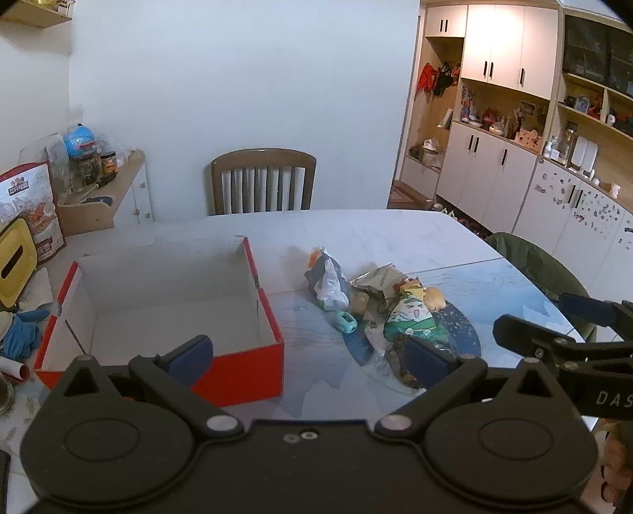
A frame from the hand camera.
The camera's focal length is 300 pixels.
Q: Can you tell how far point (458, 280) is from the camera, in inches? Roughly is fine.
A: 23 inches
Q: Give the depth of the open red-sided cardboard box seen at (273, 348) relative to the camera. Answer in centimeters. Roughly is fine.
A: 28 centimeters
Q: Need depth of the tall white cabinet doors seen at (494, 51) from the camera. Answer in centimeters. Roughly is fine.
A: 155 centimeters
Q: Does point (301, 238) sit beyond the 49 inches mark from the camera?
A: no
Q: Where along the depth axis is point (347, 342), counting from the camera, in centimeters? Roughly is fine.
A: 43 centimeters
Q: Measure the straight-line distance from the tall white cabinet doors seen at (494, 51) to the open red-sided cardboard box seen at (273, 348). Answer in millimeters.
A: 2652 millimeters
